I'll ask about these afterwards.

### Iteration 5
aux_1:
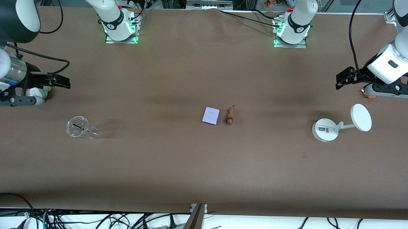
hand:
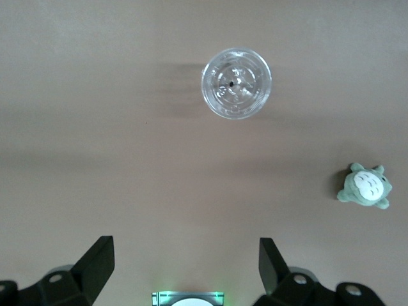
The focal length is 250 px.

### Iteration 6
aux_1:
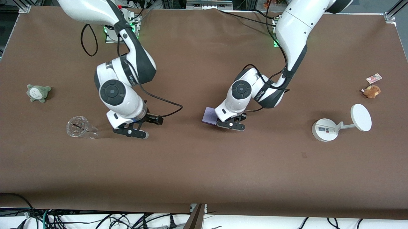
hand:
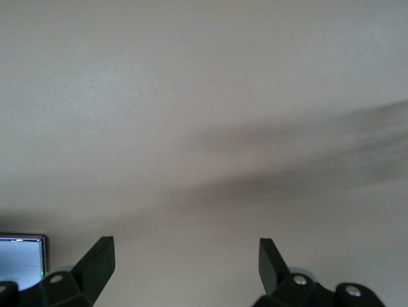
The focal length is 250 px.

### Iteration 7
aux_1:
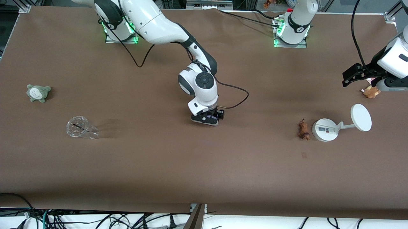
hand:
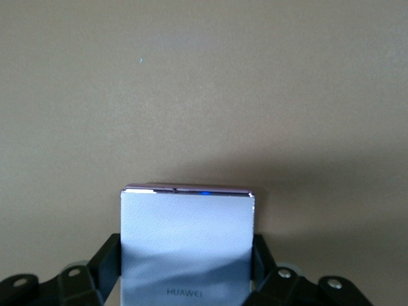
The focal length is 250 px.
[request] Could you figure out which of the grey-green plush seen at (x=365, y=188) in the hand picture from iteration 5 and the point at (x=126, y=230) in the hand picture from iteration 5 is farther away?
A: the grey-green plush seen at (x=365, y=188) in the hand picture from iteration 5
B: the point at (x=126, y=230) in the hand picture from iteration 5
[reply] B
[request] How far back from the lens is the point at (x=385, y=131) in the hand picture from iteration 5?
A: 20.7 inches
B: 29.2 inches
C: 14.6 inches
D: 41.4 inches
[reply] A
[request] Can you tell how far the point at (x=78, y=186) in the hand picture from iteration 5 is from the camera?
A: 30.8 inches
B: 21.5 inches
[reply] B
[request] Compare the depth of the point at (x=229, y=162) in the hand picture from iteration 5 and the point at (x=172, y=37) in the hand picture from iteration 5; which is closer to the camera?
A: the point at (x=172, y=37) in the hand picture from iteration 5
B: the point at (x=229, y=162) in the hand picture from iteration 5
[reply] A
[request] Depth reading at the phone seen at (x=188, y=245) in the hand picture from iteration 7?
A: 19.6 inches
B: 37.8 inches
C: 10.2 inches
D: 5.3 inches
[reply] D
